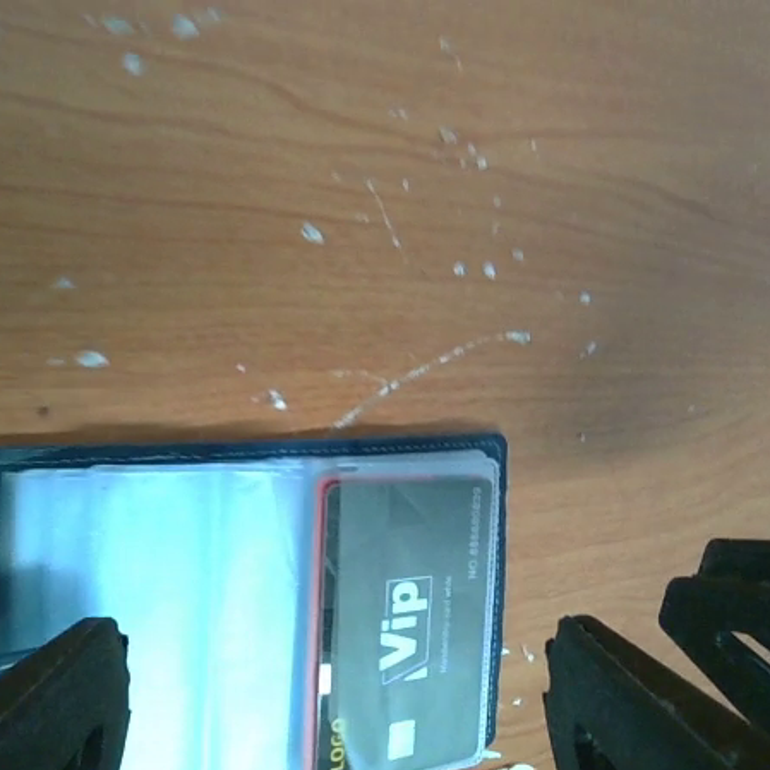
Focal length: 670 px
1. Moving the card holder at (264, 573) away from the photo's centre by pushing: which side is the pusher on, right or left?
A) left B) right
B)
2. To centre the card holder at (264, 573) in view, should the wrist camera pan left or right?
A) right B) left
B)
